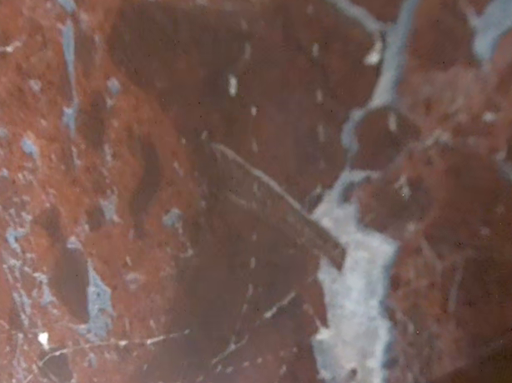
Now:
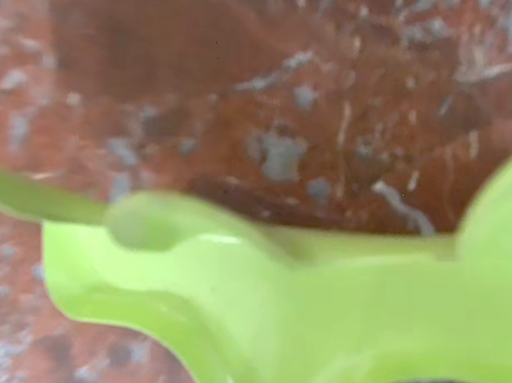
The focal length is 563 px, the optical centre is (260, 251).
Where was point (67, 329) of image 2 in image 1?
[54, 200]
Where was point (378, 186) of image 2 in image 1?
out of view
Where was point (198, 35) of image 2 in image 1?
out of view
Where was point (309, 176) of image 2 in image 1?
out of view
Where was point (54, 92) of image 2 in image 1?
out of view
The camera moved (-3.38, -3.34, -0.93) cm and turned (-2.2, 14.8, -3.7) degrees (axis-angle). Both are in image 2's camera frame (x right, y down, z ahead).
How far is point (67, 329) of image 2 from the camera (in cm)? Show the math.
Match in image 1: (54, 200)
Lens distortion: small, but non-square pixels can throw off triangulation
Depth by eye: about 11.5 cm
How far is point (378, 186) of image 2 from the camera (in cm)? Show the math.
Match in image 1: out of view, so can't triangulate
Depth by eye: about 8.6 cm
